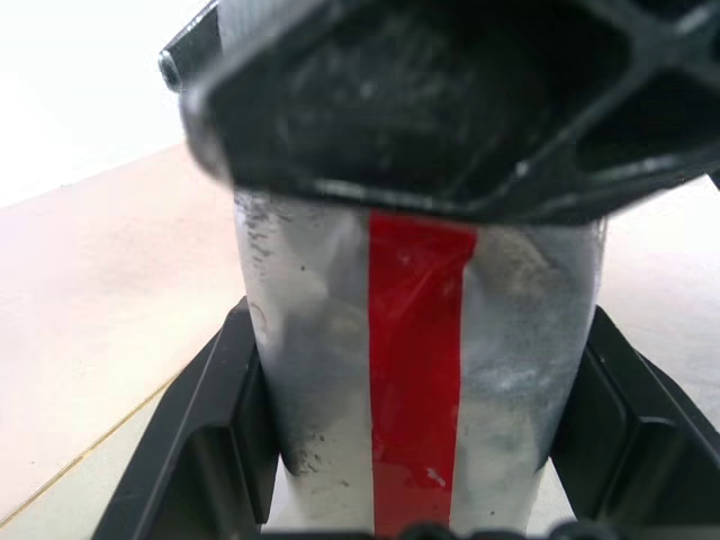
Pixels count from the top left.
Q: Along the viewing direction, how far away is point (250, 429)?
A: Approximately 6.1 centimeters
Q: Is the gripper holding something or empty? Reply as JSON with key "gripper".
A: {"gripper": "holding something"}
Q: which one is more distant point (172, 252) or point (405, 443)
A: Point (172, 252)
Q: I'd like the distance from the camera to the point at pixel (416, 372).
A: Approximately 5.8 centimeters
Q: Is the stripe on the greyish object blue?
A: No, the stripe on the greyish object is red.
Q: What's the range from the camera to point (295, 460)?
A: Approximately 7.0 centimeters
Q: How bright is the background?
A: The background is very bright and looks washed out, especially at the upper left.
